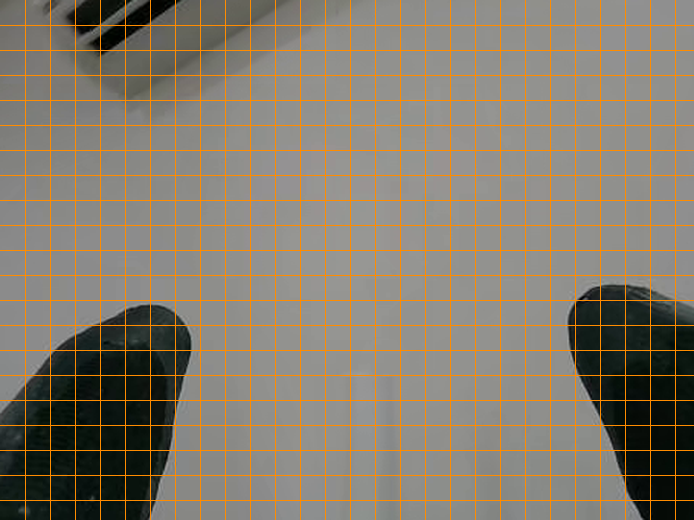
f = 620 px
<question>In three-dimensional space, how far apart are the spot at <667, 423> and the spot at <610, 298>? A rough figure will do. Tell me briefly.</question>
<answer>0.02 m or so.</answer>
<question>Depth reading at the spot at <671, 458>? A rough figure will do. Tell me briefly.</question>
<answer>0.07 m, roughly.</answer>
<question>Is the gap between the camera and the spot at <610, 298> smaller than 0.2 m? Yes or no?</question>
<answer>yes</answer>
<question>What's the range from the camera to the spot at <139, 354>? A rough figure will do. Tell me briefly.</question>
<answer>About 0.08 m.</answer>
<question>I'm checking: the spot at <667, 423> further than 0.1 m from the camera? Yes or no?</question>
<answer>no</answer>
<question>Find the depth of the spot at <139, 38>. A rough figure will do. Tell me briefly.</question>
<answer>Close to 0.55 m.</answer>
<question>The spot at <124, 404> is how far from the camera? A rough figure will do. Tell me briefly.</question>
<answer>Approximately 0.07 m.</answer>
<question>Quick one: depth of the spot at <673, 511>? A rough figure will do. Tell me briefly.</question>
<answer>Somewhere near 0.07 m.</answer>
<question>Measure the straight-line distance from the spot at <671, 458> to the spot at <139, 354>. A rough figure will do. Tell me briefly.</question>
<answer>0.07 m or so.</answer>
